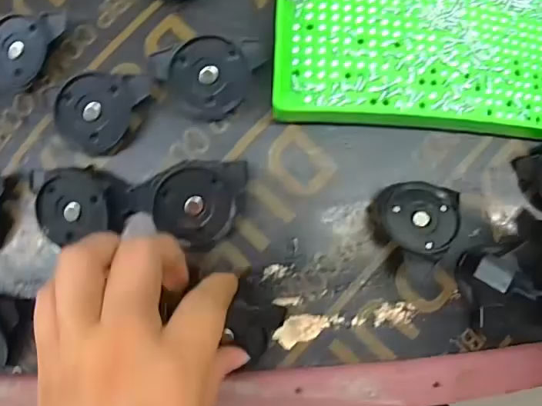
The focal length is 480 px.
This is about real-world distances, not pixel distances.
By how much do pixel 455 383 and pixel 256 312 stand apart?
0.410 feet

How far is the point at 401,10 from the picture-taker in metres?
0.252

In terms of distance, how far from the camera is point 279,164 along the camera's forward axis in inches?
10.19

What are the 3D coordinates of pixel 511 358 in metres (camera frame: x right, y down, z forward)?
(0.147, 0.094, 0.253)

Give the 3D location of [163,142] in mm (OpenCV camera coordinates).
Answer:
(-60, -34, 257)

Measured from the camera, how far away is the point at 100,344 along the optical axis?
0.157 meters

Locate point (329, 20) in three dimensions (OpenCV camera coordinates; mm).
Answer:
(30, -103, 251)

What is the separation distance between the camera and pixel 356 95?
9.74 inches

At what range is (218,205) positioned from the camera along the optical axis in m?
0.238

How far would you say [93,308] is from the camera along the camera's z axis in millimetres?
163

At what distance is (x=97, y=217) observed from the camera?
9.12 inches

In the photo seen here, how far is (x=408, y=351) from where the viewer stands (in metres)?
0.255

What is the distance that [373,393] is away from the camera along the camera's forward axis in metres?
0.242
